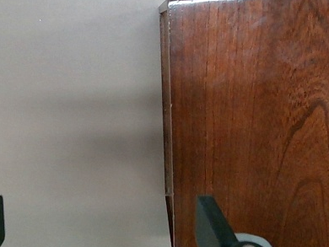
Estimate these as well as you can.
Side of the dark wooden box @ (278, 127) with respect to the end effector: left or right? right
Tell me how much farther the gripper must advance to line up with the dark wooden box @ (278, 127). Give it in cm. 18.9
